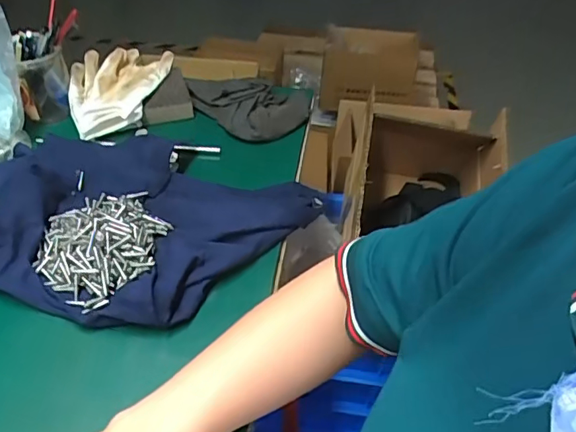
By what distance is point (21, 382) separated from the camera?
0.395 metres

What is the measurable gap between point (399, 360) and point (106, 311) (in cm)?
26.1

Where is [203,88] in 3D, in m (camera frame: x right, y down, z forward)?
(-0.117, -0.177, 0.692)

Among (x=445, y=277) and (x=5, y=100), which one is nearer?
(x=445, y=277)

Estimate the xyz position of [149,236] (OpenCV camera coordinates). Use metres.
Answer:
(-0.138, 0.021, 0.496)

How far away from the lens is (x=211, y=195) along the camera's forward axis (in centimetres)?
54.4

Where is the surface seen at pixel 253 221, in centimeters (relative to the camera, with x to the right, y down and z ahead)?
(-3.5, 0.6, 50.4)

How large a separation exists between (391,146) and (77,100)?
1.554 feet

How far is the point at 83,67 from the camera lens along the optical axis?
0.679 metres

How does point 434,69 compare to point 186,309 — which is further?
point 434,69

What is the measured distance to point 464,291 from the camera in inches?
10.48

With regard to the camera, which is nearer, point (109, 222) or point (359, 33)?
point (109, 222)

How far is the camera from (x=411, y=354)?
0.947 ft

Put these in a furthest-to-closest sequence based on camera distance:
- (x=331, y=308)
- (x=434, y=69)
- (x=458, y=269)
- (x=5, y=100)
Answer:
(x=434, y=69) → (x=5, y=100) → (x=331, y=308) → (x=458, y=269)

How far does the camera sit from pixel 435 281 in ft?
0.945

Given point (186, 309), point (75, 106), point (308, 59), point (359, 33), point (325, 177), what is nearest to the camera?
point (186, 309)

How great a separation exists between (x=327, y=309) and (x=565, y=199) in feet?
0.570

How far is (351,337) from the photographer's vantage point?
1.177 ft

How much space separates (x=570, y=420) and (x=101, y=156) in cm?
52.3

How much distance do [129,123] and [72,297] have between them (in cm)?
26.6

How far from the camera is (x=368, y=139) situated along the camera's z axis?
28.75 inches

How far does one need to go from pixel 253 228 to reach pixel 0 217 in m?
0.246

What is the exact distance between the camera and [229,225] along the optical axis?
49.5cm
